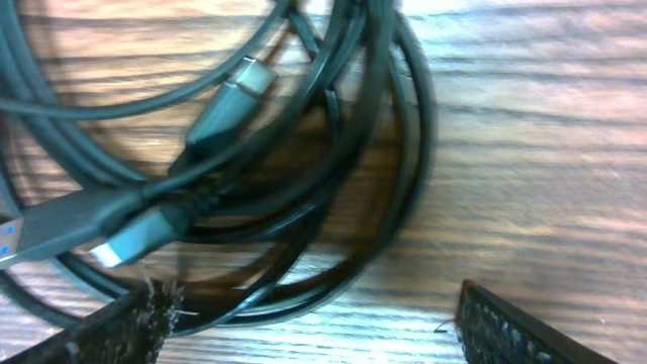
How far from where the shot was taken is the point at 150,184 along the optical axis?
0.277 ft

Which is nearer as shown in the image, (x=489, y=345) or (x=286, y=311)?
(x=489, y=345)

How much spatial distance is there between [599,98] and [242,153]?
9.5 cm

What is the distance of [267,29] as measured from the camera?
9.0 centimetres

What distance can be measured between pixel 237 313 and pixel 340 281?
0.04 m

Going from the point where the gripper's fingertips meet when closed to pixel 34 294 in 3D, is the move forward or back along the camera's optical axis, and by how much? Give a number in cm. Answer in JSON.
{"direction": "forward", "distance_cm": 2.2}

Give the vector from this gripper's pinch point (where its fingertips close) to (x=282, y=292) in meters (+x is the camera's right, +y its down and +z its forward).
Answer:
(-0.012, 0.001, 0.010)

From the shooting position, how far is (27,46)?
3.73 inches

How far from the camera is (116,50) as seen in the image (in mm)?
96

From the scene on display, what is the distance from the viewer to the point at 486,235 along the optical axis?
94 millimetres

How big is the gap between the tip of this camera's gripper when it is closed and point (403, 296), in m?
0.03

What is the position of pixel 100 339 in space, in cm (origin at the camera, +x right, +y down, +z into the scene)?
(-4.3, 3.1, 6.4)

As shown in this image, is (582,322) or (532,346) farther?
(582,322)

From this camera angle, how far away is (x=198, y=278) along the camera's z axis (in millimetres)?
107

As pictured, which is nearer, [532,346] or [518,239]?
[532,346]

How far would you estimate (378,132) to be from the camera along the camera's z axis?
92 millimetres

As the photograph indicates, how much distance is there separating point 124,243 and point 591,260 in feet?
0.42

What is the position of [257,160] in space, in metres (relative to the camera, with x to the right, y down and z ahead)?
(-0.018, -0.006, 0.093)

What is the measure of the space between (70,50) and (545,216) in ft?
0.48

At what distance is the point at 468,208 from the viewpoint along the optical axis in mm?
94

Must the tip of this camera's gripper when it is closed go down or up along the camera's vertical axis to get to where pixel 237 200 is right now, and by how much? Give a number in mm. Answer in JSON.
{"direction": "up", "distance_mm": 29}

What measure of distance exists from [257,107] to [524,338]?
0.278 ft

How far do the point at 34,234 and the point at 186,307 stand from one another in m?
0.05

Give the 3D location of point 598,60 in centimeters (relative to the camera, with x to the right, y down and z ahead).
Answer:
(7.1, -3.1, 8.3)

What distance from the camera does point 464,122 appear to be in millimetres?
89
